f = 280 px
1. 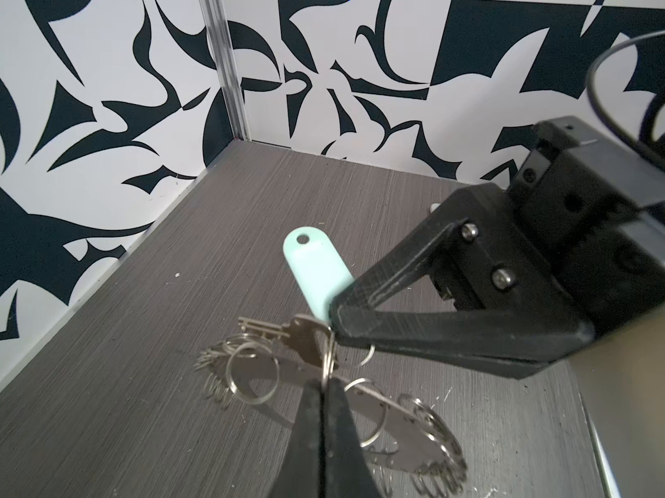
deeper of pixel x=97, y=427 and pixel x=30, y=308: Pixel x=30, y=308.
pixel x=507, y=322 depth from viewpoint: 9.5cm.
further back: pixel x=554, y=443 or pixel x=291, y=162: Pixel x=291, y=162.
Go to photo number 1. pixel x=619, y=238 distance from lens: 8.1cm.
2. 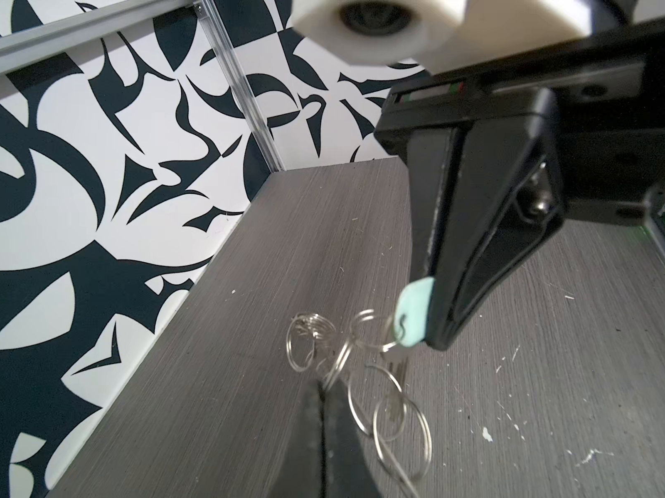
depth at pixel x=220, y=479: 32.1cm.
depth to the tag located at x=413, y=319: 10.6cm.
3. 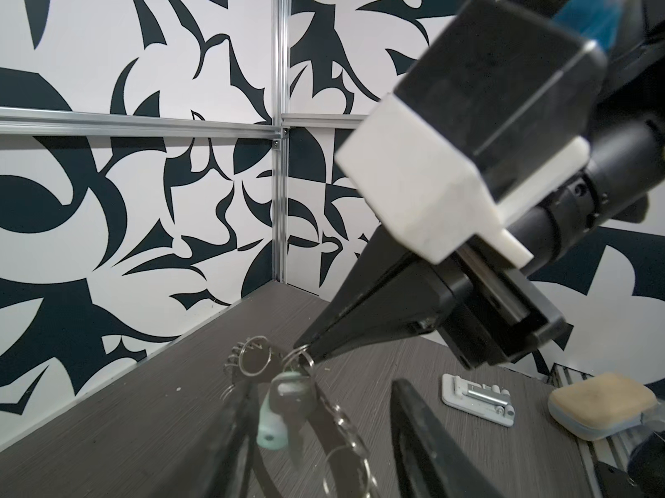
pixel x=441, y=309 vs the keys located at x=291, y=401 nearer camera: Pixel x=441, y=309.
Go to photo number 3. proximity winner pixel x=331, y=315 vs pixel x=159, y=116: Pixel x=331, y=315.
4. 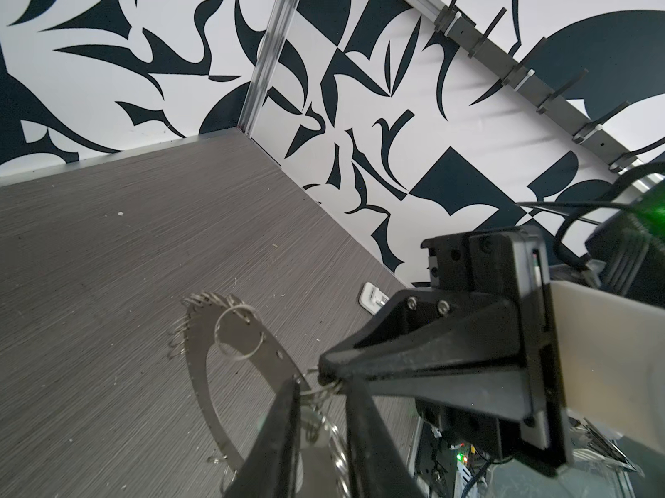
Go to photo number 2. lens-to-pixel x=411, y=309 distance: 10.5cm.
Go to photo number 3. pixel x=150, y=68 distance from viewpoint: 45.7cm.
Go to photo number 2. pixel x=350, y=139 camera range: 73.8cm.
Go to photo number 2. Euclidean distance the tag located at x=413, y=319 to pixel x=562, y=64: 9.3cm.
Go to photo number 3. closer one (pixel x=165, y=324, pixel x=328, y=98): Pixel x=165, y=324.
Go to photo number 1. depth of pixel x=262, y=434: 33.1cm.
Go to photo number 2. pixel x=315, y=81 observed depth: 65.9cm.
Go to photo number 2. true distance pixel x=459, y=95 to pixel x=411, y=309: 8.1cm.
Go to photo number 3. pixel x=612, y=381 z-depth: 51.9cm.
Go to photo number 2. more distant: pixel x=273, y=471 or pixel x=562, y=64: Pixel x=273, y=471.
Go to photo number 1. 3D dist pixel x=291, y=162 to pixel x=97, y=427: 55.0cm.
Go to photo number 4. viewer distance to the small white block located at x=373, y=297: 61.5cm.
